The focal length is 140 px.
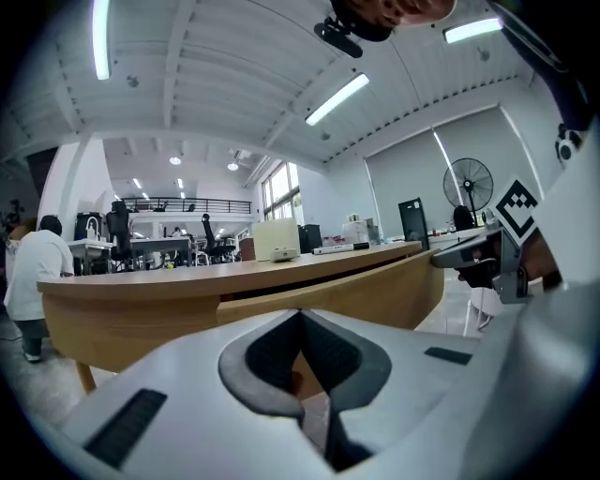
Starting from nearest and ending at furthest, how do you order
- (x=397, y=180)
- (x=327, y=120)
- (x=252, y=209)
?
(x=327, y=120), (x=397, y=180), (x=252, y=209)

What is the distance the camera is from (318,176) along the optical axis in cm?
425.3

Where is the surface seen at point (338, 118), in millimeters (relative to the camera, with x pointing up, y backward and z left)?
(2424, -2259, -769)

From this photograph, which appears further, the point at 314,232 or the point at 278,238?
the point at 314,232

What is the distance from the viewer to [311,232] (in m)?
3.728

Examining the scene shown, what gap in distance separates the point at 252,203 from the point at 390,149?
560.5 centimetres

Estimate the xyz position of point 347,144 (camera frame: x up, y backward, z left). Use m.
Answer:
(2.429, -3.113, -1.197)

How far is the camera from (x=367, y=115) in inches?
84.77

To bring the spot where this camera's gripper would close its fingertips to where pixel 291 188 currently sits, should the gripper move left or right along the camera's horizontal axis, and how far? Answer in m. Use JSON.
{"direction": "left", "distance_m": 0.376}

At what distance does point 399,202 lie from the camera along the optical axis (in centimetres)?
272.1

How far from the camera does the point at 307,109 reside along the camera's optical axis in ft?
6.555

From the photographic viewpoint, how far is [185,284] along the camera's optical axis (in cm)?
10.7

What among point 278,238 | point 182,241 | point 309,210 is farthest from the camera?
point 309,210

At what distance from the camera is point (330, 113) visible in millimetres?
2142

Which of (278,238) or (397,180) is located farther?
(397,180)

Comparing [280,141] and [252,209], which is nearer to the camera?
[280,141]

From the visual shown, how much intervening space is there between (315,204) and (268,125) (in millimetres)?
2670

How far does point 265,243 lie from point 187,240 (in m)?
1.637

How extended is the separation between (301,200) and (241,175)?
3299 mm

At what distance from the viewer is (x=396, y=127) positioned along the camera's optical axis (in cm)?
231.0

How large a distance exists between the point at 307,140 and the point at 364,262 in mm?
3561

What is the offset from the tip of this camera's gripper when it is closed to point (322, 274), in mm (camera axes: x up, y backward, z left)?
(15, -47, -17)

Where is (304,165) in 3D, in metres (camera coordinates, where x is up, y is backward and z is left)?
(1.967, -3.470, -0.105)

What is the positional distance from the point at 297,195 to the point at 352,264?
218.39 inches

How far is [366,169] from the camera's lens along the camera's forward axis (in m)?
3.086

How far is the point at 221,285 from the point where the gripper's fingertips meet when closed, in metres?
0.082
